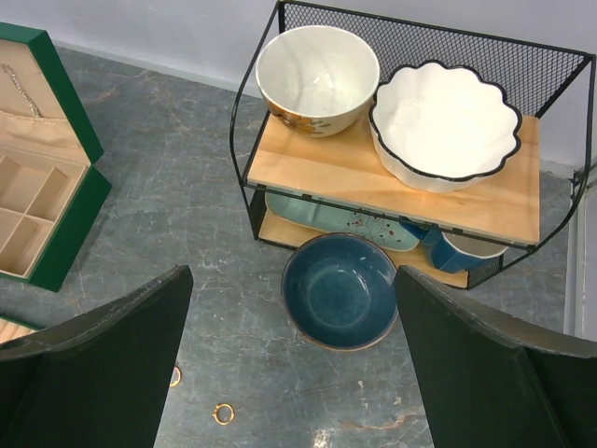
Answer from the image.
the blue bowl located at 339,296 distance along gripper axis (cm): 16
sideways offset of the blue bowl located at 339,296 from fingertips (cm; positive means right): 6
